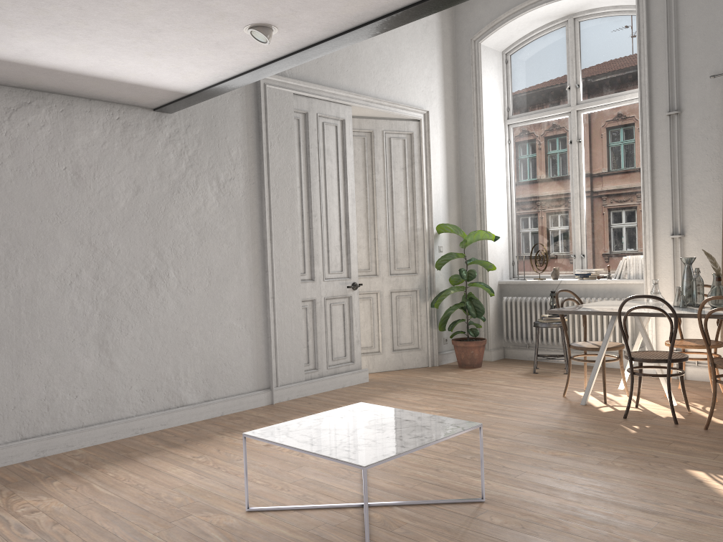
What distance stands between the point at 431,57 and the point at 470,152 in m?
1.18

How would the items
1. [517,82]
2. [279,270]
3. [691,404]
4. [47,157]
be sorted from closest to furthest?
[47,157]
[691,404]
[279,270]
[517,82]

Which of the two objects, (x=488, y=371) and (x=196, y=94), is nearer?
(x=196, y=94)

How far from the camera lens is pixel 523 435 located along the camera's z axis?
4331mm

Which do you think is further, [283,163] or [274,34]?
[283,163]

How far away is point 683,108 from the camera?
19.5ft

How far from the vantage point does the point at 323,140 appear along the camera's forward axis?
6.21 meters

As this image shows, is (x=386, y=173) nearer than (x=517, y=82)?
Yes

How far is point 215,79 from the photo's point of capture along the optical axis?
4.18 metres

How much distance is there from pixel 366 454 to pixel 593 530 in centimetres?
107

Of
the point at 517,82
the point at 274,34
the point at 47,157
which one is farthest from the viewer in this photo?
the point at 517,82

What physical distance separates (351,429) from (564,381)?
3.60m

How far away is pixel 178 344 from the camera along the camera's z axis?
197 inches

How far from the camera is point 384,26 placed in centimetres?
333

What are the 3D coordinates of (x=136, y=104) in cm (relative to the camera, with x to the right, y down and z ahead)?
(-167, -124, 473)

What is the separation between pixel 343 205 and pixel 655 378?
347 cm

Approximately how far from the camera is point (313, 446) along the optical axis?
289 cm

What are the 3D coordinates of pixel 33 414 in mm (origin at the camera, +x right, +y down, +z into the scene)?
(-2193, 961, 4233)

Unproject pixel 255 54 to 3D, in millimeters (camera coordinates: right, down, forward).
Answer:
(-619, -1265, 3733)

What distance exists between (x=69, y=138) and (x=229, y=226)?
4.67 feet

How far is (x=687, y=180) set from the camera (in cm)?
596

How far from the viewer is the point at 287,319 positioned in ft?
19.0

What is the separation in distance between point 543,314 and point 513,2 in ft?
11.5
